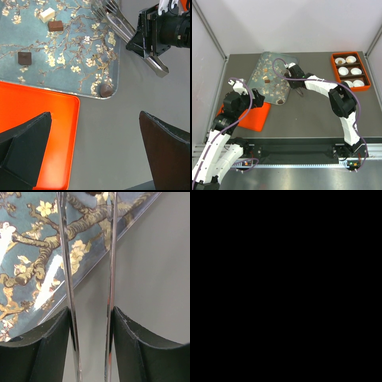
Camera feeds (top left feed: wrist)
Please estimate how far the orange lid at (16, 111) lies from the brown block at (55, 26).
a: 46 cm
b: 22 cm
b
Longest side of the brown block at (55, 26) — how long?
a: 4 cm
b: 1 cm
c: 2 cm
a
What's the camera's distance to the dark square at (24, 58)?
a: 33 cm
b: 80 cm
c: 21 cm
d: 51 cm
a
